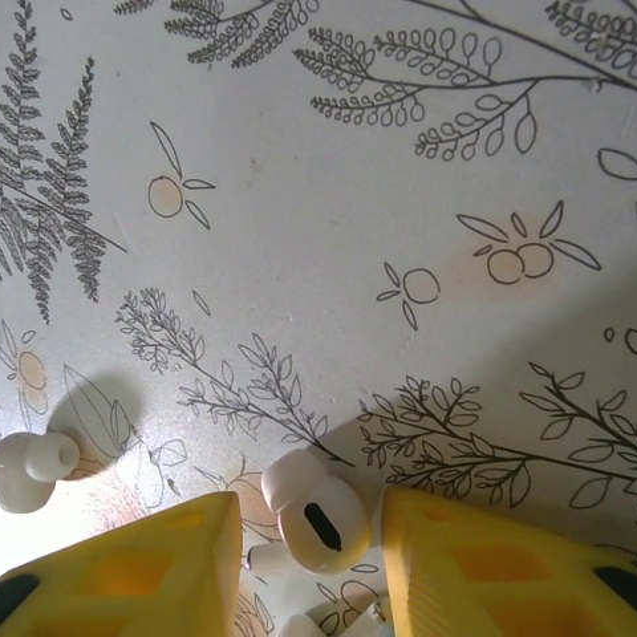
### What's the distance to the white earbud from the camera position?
Approx. 0.086 meters.

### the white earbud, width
Approx. 0.015 meters.

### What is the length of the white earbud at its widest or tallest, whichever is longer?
Approx. 0.022 meters.

